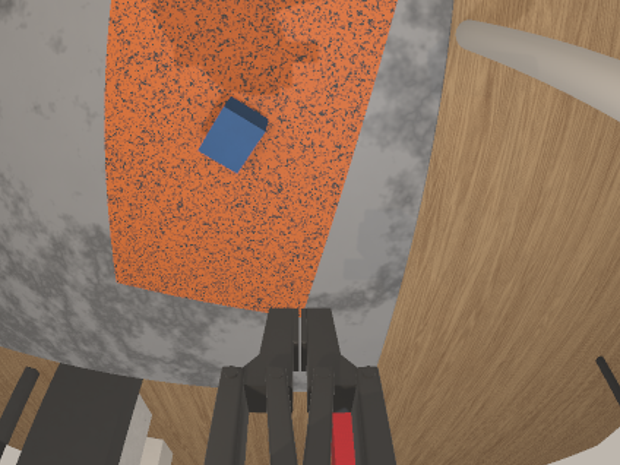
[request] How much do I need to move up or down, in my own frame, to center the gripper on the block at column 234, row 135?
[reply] 2.1 cm up
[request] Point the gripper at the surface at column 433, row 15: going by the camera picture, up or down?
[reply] up
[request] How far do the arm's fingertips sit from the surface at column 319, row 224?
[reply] about 25.6 cm
